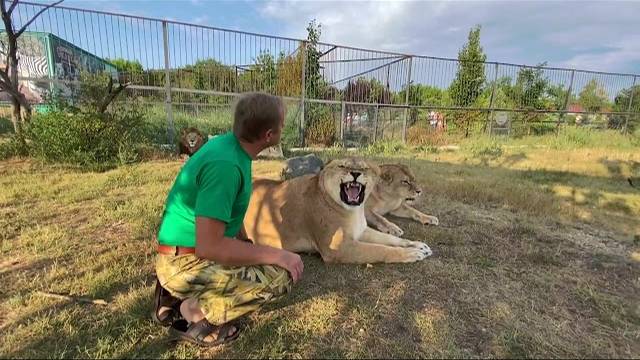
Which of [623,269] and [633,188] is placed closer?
[623,269]

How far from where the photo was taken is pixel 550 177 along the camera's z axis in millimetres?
8477

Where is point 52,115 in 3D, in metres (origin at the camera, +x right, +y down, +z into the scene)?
(-5.18, -1.25, 7.77)

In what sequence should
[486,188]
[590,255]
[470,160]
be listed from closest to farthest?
[590,255]
[486,188]
[470,160]

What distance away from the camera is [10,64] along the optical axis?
27.3ft

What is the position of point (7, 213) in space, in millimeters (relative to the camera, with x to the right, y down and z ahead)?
(-3872, 415, 4965)

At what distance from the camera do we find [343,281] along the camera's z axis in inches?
137

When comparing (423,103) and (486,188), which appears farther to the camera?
(423,103)

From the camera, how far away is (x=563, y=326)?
2865mm

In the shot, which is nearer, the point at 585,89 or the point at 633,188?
the point at 633,188

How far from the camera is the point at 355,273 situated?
3631 millimetres

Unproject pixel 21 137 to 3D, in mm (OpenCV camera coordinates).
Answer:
(-6129, -873, 8227)

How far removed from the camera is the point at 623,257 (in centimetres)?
431

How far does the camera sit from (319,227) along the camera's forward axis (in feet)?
12.4

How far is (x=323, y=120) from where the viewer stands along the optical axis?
505 inches

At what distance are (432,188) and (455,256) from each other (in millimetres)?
2945

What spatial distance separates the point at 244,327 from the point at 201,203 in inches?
43.6

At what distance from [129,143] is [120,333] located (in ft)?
22.2

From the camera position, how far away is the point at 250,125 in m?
2.27

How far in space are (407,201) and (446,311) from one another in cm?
256

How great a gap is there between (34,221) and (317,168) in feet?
13.3

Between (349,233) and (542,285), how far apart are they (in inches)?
68.6

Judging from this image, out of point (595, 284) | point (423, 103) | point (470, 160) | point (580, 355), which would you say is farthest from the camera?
point (423, 103)
